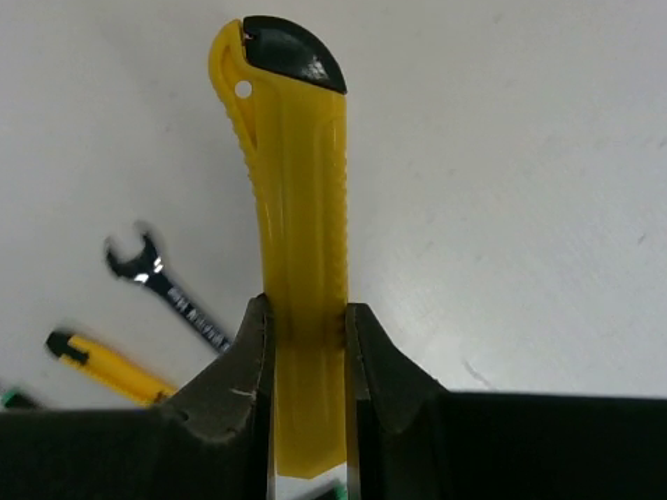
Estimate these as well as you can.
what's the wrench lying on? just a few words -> a pale, whitish surface
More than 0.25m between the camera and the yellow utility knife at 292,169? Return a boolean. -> False
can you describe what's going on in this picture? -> a dark gripper is holding up a yellow tool with a black end over a pale surface. below it, a metal wrench and another yellow and black tool are lying there a bit out of focus. bits of dark and green objects peek in at the bottom and the lower left edge.
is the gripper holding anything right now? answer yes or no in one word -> yes
